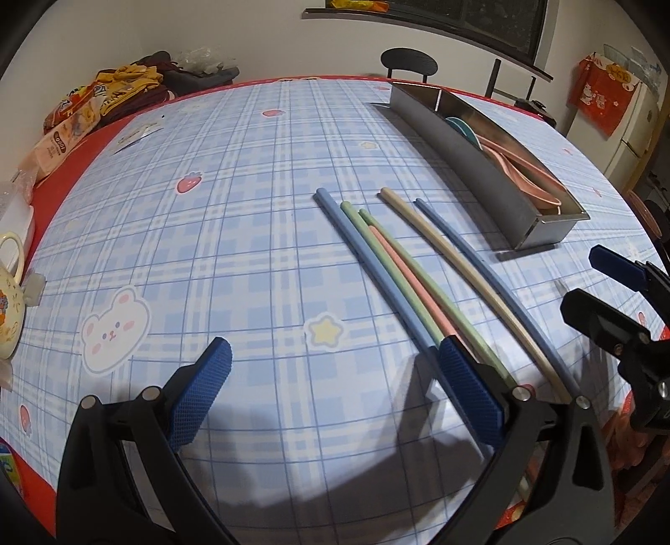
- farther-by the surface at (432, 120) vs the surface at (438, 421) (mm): 126
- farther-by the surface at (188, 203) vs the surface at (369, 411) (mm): 74
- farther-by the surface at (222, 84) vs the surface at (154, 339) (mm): 619
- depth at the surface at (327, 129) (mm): 254
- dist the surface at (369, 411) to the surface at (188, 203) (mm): 192
